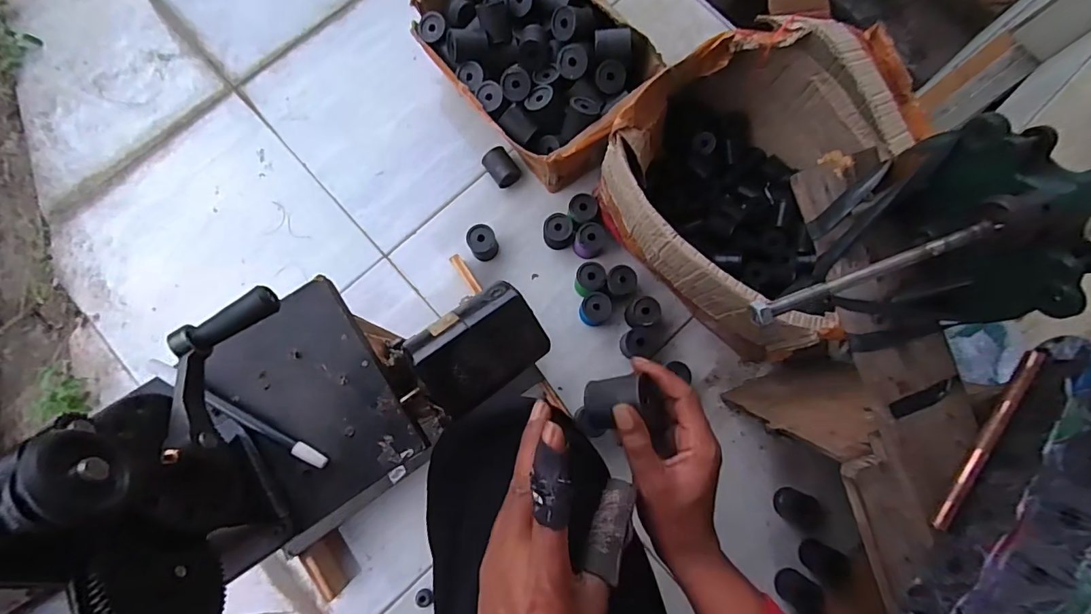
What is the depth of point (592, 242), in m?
0.708
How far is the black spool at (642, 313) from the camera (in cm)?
71.2
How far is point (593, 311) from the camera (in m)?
0.694
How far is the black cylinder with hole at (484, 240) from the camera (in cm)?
73.0
